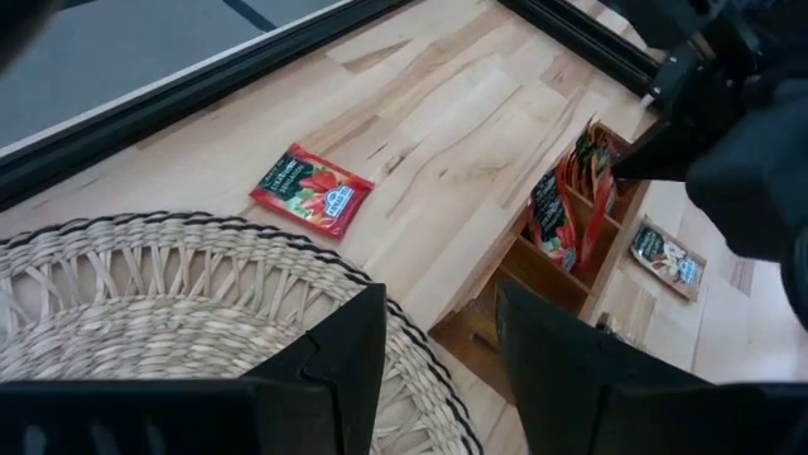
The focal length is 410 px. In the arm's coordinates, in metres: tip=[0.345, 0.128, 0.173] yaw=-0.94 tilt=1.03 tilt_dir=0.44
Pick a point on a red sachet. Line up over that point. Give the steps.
Red sachet: pixel (311, 190)
Going straight down, the gripper lands at: (339, 432)
Offset right in the image ≈ -0.041 m
Offset up in the image ≈ 0.166 m
Image right, in the arm's axes = (cos(yaw), sin(yaw)) = (cos(-0.94), sin(-0.94)) = (0.590, -0.808)
Image up, in the arm's axes = (-sin(yaw), cos(yaw)) = (0.808, 0.590)
Move = offset right · image right + offset up · image up = -0.041 · (0.590, -0.808) + 0.166 · (0.808, 0.590) = (0.110, 0.131) m
Goal = tip + move = (0.345, 0.128) + (0.110, 0.131) = (0.455, 0.259) m
Distance to move = √(0.110² + 0.131²) = 0.171 m
Lined up before moving (within 0.02 m)? 0.171 ≥ 0.02, so no
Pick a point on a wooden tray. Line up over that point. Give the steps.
Wooden tray: pixel (537, 273)
Going straight down, the gripper lands at: (339, 432)
Offset right in the image ≈ 0.130 m
Offset up in the image ≈ 0.108 m
Image right, in the arm's axes = (cos(yaw), sin(yaw)) = (cos(-0.94), sin(-0.94)) = (0.590, -0.808)
Image up, in the arm's axes = (-sin(yaw), cos(yaw)) = (0.808, 0.590)
Move = offset right · image right + offset up · image up = 0.130 · (0.590, -0.808) + 0.108 · (0.808, 0.590) = (0.164, -0.041) m
Goal = tip + move = (0.345, 0.128) + (0.164, -0.041) = (0.509, 0.087) m
Distance to move = √(0.164² + (-0.041)²) = 0.169 m
Lined up before moving (within 0.02 m)? 0.169 ≥ 0.02, so no
